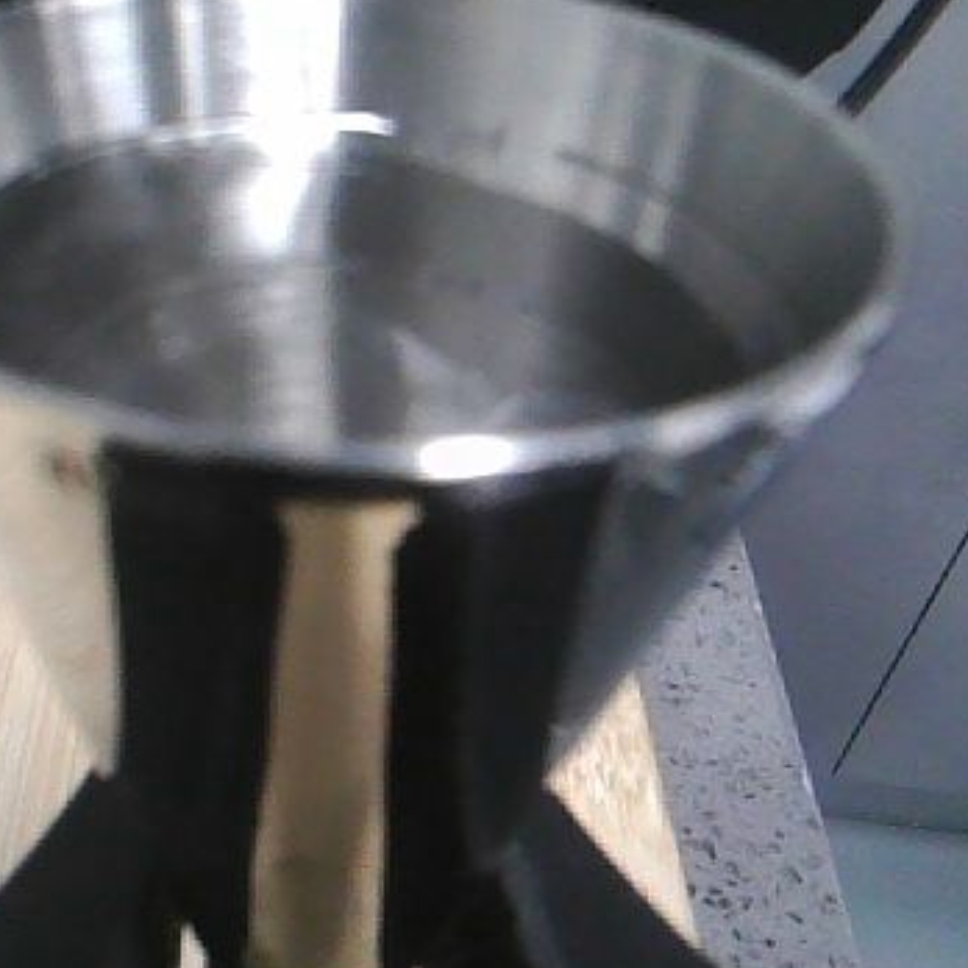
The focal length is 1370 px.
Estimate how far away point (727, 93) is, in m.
0.09
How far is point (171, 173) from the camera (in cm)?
9.3
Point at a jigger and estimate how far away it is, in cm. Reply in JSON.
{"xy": [346, 332], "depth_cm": 9.6}
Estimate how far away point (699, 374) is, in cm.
8.7
